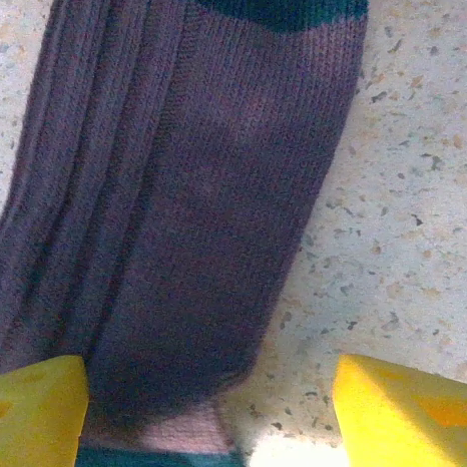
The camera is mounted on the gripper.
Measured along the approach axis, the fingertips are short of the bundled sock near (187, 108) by 44 millimetres.
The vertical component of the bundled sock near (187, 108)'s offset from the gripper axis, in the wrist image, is 54 millimetres up.
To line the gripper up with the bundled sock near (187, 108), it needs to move 6 millimetres left.
